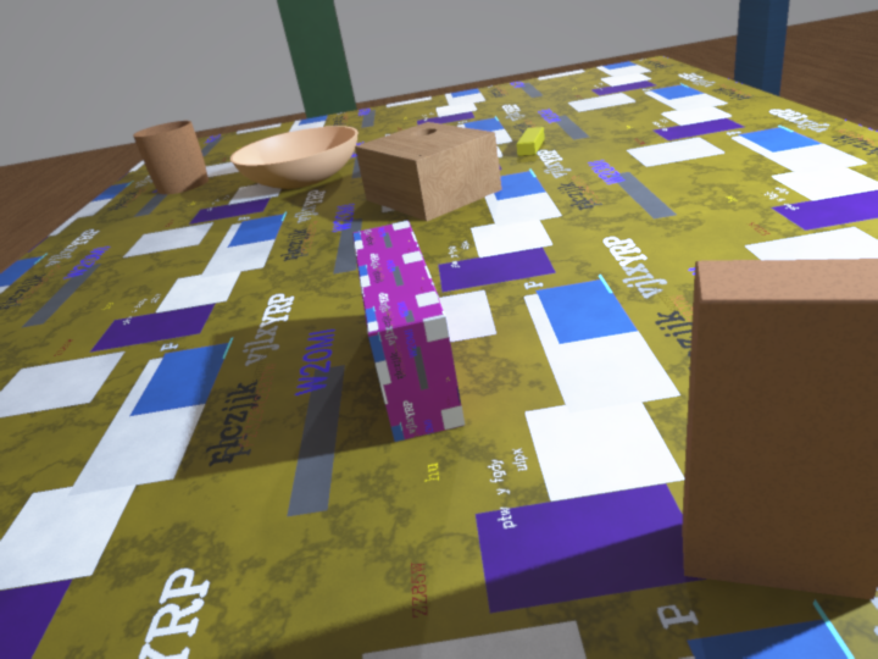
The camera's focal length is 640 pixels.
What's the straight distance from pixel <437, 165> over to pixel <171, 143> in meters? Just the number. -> 0.42
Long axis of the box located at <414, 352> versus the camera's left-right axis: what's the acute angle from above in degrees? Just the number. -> 80
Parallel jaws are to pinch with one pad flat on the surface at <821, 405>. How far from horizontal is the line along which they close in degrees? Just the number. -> 0
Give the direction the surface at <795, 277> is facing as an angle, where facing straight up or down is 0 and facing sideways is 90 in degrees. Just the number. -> 0
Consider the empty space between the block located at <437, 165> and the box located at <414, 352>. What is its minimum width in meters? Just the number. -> 0.18
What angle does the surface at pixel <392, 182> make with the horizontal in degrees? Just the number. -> 90
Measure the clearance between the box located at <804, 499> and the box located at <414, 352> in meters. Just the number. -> 0.12
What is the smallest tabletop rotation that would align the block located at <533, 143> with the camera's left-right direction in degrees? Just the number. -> 72
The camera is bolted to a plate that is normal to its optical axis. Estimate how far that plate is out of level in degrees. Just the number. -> 60
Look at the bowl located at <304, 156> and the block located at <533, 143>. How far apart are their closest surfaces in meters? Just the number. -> 0.20
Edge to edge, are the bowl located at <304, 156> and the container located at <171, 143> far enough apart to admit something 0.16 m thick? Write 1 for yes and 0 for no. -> 0
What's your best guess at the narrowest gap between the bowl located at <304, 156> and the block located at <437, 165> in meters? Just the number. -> 0.07
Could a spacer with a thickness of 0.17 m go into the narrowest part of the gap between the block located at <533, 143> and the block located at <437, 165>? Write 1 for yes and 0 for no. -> 0
